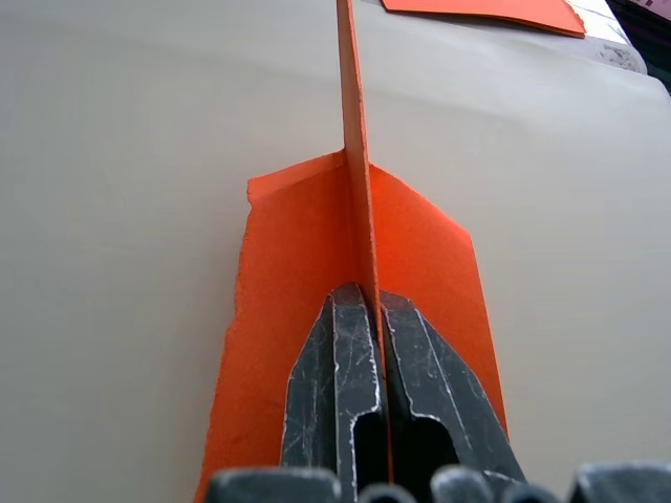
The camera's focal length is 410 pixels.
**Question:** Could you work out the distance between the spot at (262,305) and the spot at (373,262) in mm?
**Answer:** 33 mm

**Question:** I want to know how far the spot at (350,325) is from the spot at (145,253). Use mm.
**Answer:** 68 mm

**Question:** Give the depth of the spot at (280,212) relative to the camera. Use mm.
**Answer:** 115 mm

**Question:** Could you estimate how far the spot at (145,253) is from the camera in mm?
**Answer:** 112 mm

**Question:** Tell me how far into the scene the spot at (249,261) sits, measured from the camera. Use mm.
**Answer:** 109 mm

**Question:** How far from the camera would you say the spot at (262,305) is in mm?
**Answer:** 104 mm

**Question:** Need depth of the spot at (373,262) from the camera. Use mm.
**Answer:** 87 mm

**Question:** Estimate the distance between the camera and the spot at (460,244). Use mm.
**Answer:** 132 mm

